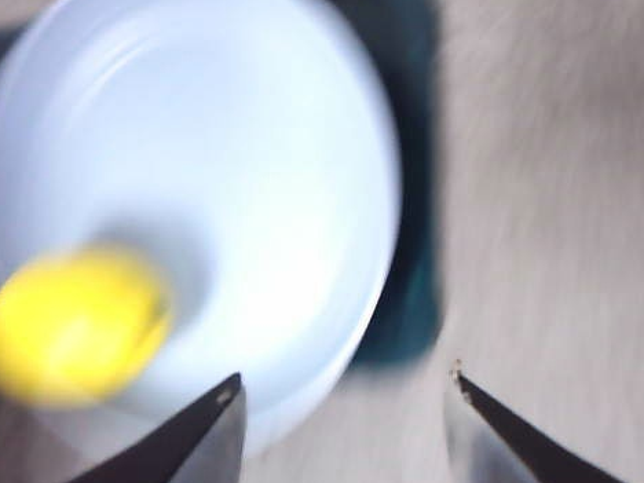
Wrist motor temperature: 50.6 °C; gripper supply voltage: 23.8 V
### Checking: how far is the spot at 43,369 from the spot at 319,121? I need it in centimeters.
~14.0cm.

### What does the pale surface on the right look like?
Beige-grey with faint, blurry streaks

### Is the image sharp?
No, the picture is quite blurry overall.

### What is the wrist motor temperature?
50.6 °C

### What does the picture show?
A blurry view of a white round dish with a yellow object in it, on a dark item over a pale surface, with two gripper fingers at the bottom.

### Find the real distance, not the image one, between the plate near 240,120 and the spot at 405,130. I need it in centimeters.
~6.8cm.

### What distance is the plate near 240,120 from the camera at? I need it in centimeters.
~25.5cm.

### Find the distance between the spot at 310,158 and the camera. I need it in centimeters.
~24.1cm.

